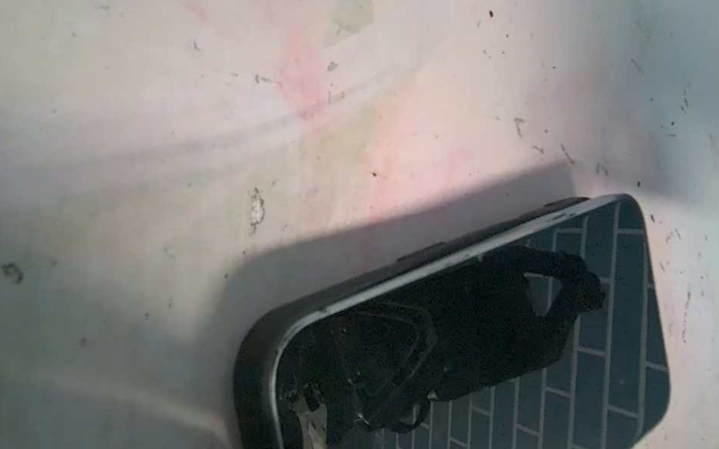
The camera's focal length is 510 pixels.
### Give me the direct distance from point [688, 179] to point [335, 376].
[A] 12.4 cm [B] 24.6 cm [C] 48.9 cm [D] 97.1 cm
B

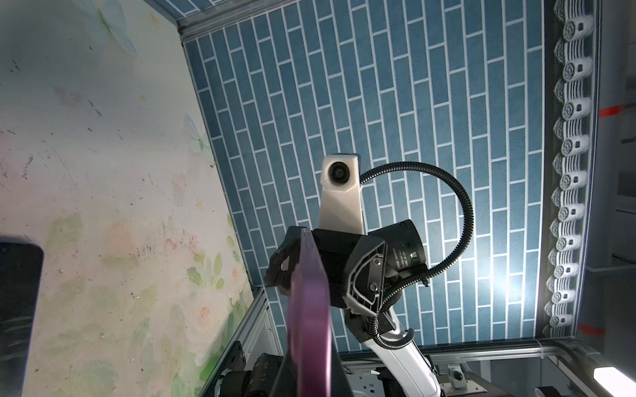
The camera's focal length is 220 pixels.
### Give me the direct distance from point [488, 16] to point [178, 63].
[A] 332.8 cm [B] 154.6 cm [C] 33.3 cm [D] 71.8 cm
D

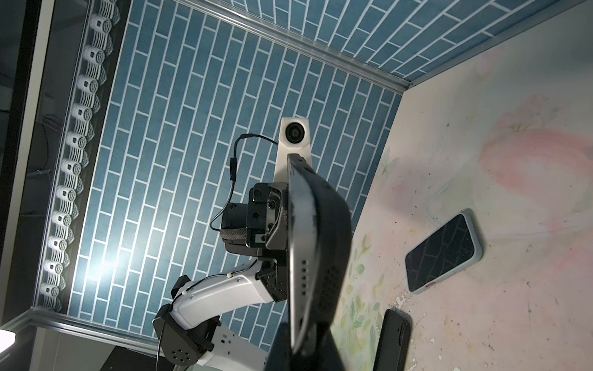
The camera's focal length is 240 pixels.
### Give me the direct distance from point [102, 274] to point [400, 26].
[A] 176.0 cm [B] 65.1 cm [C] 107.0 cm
C

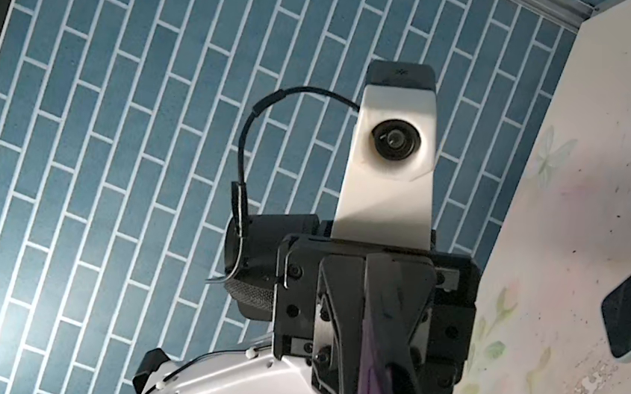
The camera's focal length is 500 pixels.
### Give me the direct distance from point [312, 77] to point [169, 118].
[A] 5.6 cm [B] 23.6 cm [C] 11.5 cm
B

